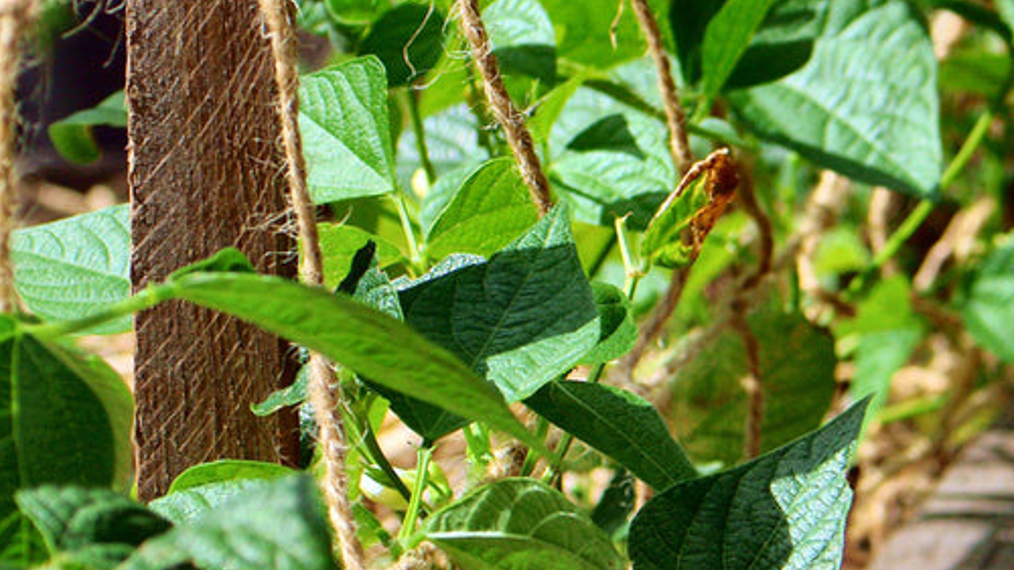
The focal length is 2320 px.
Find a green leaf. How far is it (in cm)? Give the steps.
Location: (347, 337)
Edge pixels: (185, 268), (518, 426)
Size in the image = √((518 - 185)² + (426 - 268)²) = 369 px
Actual size ≈ 8.6 cm
Distance from the camera = focal length · actual size / size in the image = 2320 · 8.6 / 369 = 54.1 cm
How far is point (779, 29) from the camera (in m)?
0.828
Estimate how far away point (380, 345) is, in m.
0.544
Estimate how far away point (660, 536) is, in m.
0.638
